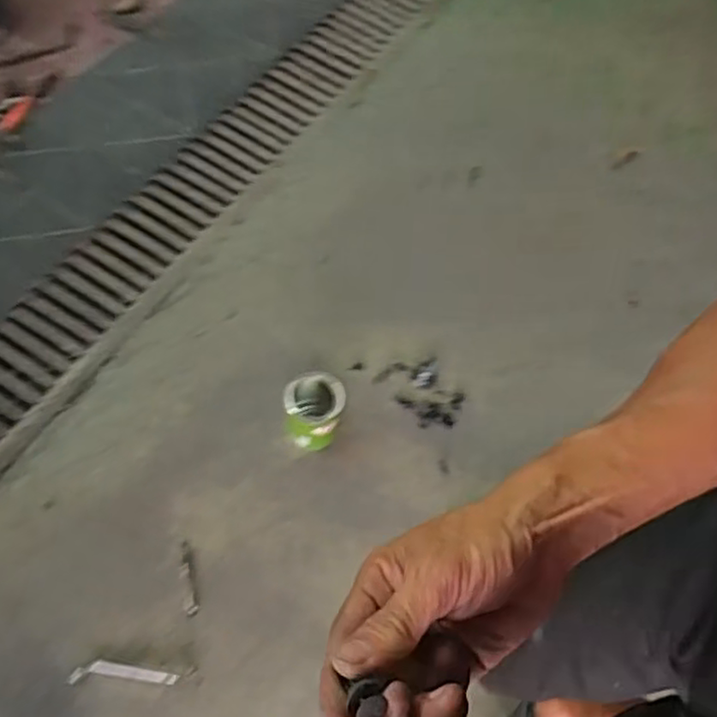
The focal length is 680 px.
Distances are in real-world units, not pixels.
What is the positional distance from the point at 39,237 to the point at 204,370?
0.610 m

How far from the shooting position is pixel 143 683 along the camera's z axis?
111.1cm

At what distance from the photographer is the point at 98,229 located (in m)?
1.714

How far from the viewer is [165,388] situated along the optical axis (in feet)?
4.747

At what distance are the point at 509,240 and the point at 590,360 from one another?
1.254 feet

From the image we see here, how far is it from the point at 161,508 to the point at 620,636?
3.048 feet

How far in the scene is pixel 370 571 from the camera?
34.8 cm

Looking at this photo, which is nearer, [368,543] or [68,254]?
[368,543]

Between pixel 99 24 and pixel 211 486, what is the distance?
169.8cm

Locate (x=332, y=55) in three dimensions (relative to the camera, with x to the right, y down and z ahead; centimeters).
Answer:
(-8.3, -91.0, 212.5)

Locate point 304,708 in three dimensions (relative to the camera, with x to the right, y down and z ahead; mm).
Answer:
(-94, 610, 1132)

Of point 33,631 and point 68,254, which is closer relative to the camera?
point 33,631

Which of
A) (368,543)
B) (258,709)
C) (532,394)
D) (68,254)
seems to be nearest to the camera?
(258,709)

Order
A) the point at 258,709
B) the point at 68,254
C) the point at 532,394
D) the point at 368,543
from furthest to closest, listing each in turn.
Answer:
the point at 68,254 > the point at 532,394 > the point at 368,543 > the point at 258,709

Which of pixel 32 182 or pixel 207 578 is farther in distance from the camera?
pixel 32 182

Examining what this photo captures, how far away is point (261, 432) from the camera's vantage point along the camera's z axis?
4.610 feet

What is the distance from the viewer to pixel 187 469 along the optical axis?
1340 mm

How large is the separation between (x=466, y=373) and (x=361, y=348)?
233 millimetres

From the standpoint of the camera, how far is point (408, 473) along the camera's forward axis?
1360 millimetres

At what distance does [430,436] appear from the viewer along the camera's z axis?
4.596 feet

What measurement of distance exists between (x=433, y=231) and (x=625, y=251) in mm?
456

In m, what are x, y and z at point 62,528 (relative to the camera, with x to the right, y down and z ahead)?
(-0.566, 0.327, 1.242)

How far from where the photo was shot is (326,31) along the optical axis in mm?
2213
